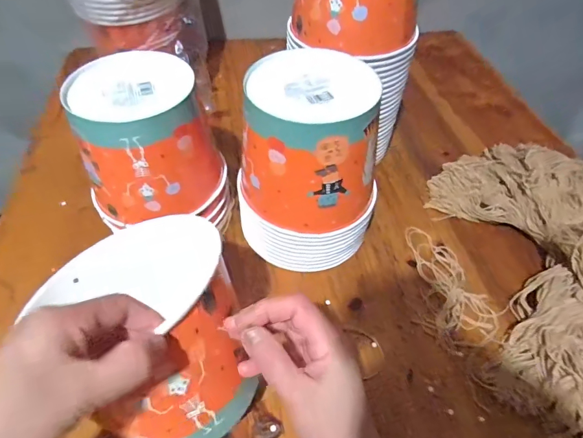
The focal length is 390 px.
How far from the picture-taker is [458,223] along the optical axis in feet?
1.71

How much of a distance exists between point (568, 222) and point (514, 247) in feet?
0.22

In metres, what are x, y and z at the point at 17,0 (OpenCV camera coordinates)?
(-0.588, -0.469, 0.842)

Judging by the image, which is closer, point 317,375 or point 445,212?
point 317,375

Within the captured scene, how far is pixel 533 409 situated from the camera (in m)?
0.37

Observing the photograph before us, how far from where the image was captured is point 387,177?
0.57 metres

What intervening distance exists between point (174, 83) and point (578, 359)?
48.4 cm

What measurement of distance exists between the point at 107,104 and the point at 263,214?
0.637 feet

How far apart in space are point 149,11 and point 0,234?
38.8 centimetres

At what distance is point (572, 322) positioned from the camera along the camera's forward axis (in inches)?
15.21

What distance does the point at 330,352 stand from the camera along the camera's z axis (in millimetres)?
257

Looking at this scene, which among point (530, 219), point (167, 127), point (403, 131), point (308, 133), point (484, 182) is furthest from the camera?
point (403, 131)

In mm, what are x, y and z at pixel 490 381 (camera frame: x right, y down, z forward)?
(199, 163, 393)

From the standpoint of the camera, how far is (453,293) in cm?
45.7

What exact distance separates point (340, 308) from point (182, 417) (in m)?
0.21

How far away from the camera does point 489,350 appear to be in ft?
1.35

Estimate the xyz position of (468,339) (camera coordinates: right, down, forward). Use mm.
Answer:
(190, 130, 422)

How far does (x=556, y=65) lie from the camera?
4.377 ft

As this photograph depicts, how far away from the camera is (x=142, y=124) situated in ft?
1.23

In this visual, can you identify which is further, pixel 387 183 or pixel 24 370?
pixel 387 183

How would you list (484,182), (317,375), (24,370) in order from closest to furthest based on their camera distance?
1. (24,370)
2. (317,375)
3. (484,182)

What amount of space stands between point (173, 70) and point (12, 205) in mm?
297
